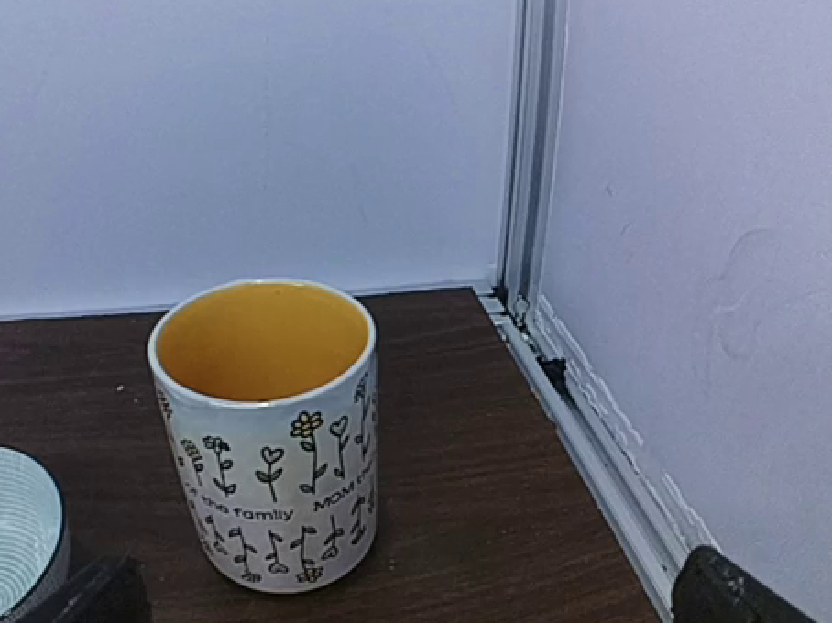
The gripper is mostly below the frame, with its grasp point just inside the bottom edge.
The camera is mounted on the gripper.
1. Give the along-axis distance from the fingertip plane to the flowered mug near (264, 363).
~17.2 cm
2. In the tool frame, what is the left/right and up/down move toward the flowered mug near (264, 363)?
left by 6.2 cm, down by 6.5 cm
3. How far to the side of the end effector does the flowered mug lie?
left by 6.2 cm
